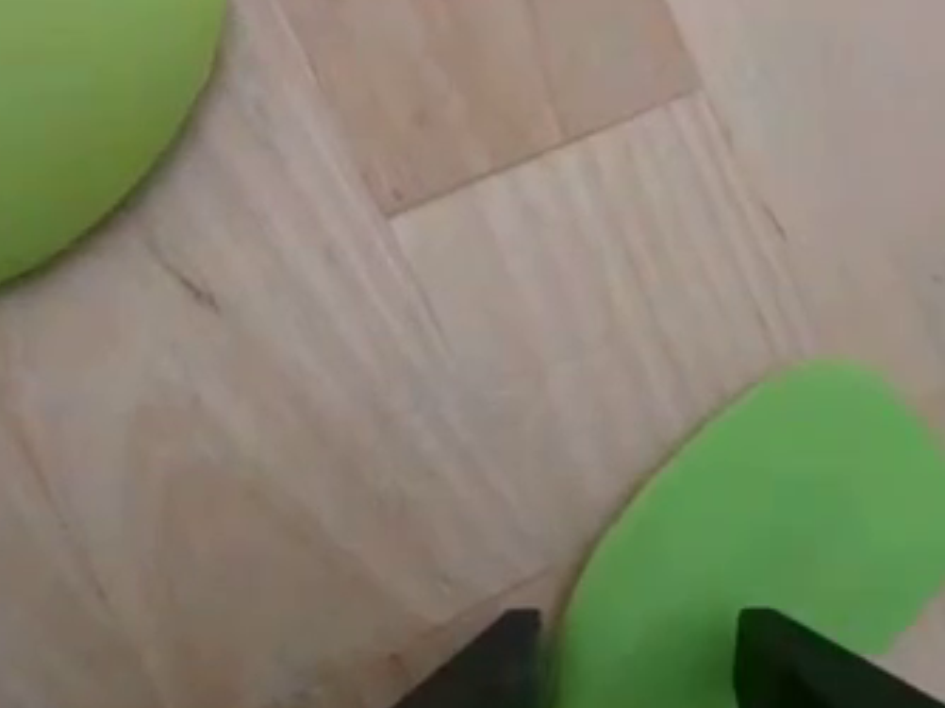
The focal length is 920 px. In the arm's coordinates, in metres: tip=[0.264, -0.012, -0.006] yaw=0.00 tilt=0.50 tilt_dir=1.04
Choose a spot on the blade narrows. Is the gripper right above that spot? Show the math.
Blade narrows: at (635, 695)
Going straight down, the gripper lands at: (618, 642)
Gap right in the image ≈ 0.002 m
Gap up in the image ≈ -0.007 m
Image right, in the arm's axes = (cos(yaw), sin(yaw)) = (cos(0.00), sin(0.00)) = (1.000, 0.000)
Image up, in the arm's axes = (-sin(yaw), cos(yaw)) = (0.000, 1.000)
Move = gap right · image right + gap up · image up = 0.002 · (1.000, 0.000) + (-0.007) · (0.000, 1.000) = (0.002, -0.007) m
New position = tip + move = (0.264, -0.012) + (0.002, -0.007) = (0.266, -0.019) m
Length of the move = √(0.002² + (-0.007)²) = 0.007 m
Lined up (within 0.02 m)? 0.007 < 0.02, so yes
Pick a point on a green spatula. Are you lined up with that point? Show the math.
Green spatula: at (773, 553)
Going straight down, the gripper lands at: (618, 642)
Gap right in the image ≈ 0.021 m
Gap up in the image ≈ 0.011 m
Image right, in the arm's axes = (cos(yaw), sin(yaw)) = (cos(0.00), sin(0.00)) = (1.000, 0.000)
Image up, in the arm's axes = (-sin(yaw), cos(yaw)) = (0.000, 1.000)
Move = gap right · image right + gap up · image up = 0.021 · (1.000, 0.000) + 0.011 · (0.000, 1.000) = (0.021, 0.011) m
New position = tip + move = (0.264, -0.012) + (0.021, 0.011) = (0.285, -0.001) m
Length of the move = √(0.021² + 0.011²) = 0.024 m
Lined up (within 0.02 m)? 0.024 ≥ 0.02, so no
